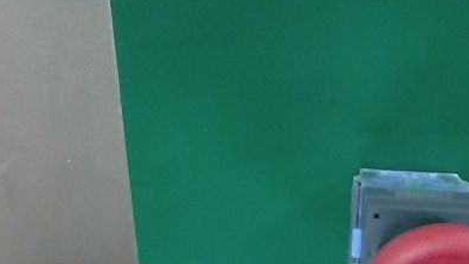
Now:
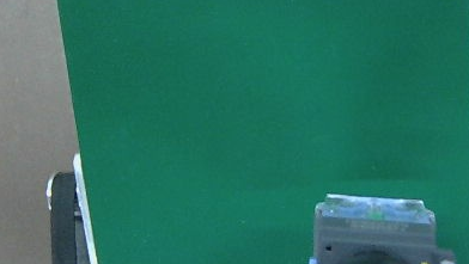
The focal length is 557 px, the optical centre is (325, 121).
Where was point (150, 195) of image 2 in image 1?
out of view
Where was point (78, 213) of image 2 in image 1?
out of view
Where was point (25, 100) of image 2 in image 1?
[77, 184]
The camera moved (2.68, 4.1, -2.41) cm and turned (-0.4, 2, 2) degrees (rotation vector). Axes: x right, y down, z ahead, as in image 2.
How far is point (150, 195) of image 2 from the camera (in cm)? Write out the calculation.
Match in image 1: out of view, so can't triangulate
Depth by eye ≈ 21.1 cm
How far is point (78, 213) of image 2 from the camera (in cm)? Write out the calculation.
Match in image 1: out of view, so can't triangulate
Depth by eye ≈ 23.2 cm
